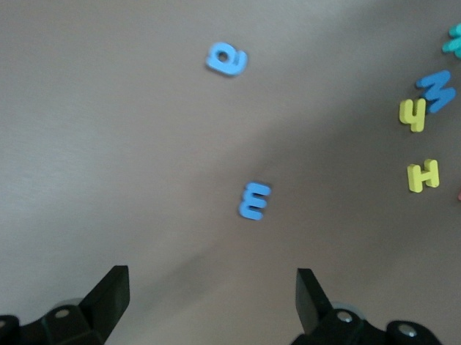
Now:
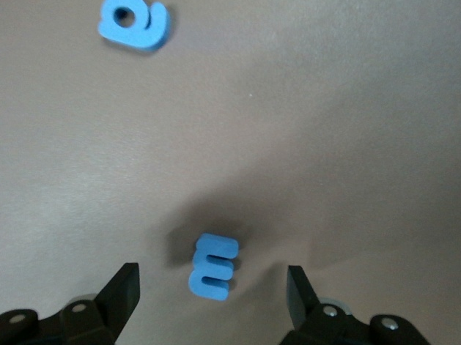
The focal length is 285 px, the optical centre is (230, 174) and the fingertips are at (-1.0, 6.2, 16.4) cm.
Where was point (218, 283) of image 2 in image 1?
[256, 209]
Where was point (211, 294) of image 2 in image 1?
[252, 216]
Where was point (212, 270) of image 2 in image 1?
[254, 202]
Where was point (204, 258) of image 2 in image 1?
[250, 195]
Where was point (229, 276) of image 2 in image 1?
[264, 205]
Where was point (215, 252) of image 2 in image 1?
[257, 191]
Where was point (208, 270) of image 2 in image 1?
[251, 202]
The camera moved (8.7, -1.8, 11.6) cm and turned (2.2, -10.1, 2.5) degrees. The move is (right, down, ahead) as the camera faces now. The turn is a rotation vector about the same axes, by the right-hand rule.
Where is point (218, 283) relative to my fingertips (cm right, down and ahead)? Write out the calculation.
Match in image 1: (256, 209)
Lens distortion: small
With the camera's turn undone = (256, 209) rotated by (-2.2, 10.1, -2.5) degrees = (310, 219)
Parallax in x = 310 − 218 = 92 px
Pixels from centre = 310 − 230 = 80 px
Depth = (focal length × move right − pixels from centre × move ahead) / parallax = (285 × 8.7 − 80 × 11.6) / 92 = (2479.5 − 928) / 92 = 1551.5 / 92 = 16.9 cm
Right of the camera = (x − centre x) × depth / focal length = (218 − 230) × 16.9 / 285 = -0.7 cm
Down from the camera = (y − centre y) × depth / focal length = (283 − 174) × 16.9 / 285 = 6.5 cm
Offset = (right, down, depth) − fingertips = (-0.7, 6.5, 16.9) − (-1.0, 6.2, 16.4) = (0.3, 0.3, 0.5) cm
Would the fingertips close on that exact spot? yes
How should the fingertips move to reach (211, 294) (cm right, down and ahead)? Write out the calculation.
Match in image 1: (252, 216)
Lens distortion: small
With the camera's turn undone = (252, 216) rotated by (-2.2, 10.1, -2.5) degrees = (306, 227)
Parallax in x = 306 − 211 = 95 px
Pixels from centre = 306 − 230 = 76 px
Depth = (focal length × move right − pixels from centre × move ahead) / parallax = (285 × 8.7 − 76 × 11.6) / 95 = (2479.5 − 881.6) / 95 = 1597.9 / 95 = 16.8 cm
Right of the camera = (x − centre x) × depth / focal length = (211 − 230) × 16.8 / 285 = -1.1 cm
Down from the camera = (y − centre y) × depth / focal length = (294 − 174) × 16.8 / 285 = 7.1 cm
Offset = (right, down, depth) − fingertips = (-1.1, 7.1, 16.8) − (-1.0, 6.2, 16.4) = (-0.1, 0.9, 0.4) cm
Would the fingertips close on that exact spot? yes
